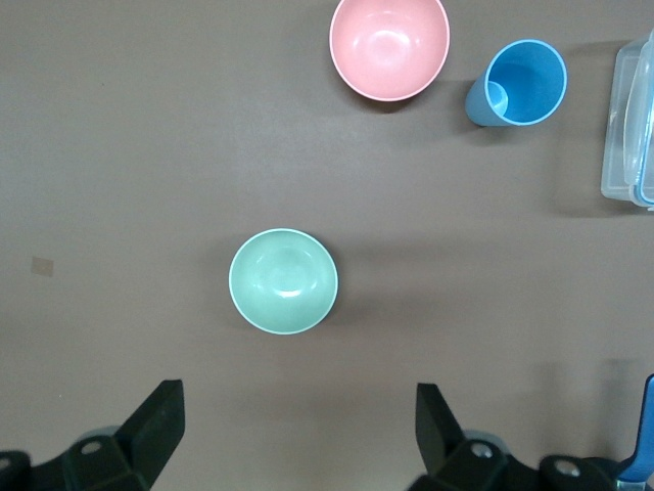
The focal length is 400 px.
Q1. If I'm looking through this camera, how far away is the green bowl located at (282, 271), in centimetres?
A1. Somewhere near 54 cm.

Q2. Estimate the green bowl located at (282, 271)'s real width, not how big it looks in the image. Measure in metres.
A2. Somewhere near 0.14 m.

